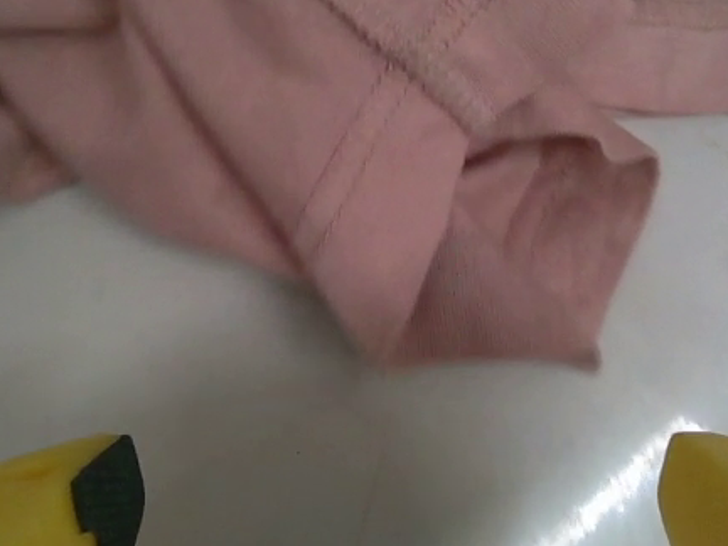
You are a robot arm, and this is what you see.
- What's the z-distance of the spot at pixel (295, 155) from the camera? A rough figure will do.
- 0.12 meters.
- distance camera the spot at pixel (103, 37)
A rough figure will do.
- 0.12 meters.
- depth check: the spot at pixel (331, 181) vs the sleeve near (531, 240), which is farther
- The sleeve near (531, 240).
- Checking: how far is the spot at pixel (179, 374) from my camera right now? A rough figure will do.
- 0.13 meters.
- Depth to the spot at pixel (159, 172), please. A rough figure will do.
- 0.12 meters.
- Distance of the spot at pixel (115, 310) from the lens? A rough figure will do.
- 0.13 meters.
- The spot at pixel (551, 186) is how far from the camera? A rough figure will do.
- 0.14 meters.
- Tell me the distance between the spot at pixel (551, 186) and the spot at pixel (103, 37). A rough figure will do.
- 0.10 meters.
